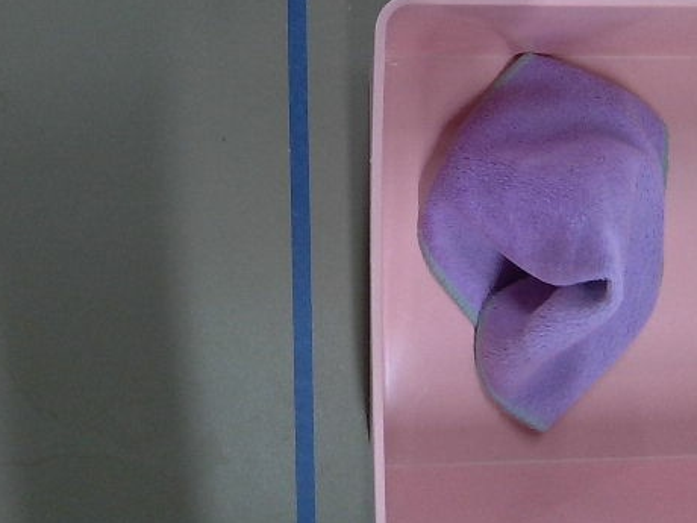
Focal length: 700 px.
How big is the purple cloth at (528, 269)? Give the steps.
Actual size ≈ 16.5 cm
Edge pixels: (478, 371), (620, 88)
Size in pixels = √((620 - 478)² + (371 - 88)²) = 317 px
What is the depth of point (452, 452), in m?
0.38
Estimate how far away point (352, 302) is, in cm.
38.0
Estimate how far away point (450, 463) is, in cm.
38.1
